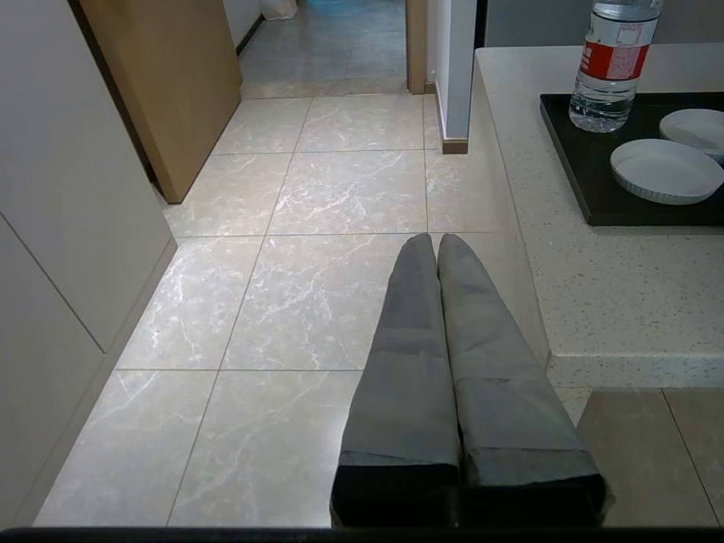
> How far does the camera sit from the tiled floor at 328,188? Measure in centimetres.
215.0 centimetres from the camera.
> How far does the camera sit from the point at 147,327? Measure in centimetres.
157.2 centimetres from the camera.
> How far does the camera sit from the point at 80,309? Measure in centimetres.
131.6 centimetres from the camera.
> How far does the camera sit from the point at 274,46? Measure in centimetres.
368.5 centimetres from the camera.
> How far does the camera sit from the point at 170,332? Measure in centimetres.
155.1 centimetres from the camera.
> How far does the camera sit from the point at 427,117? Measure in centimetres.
258.4 centimetres from the camera.
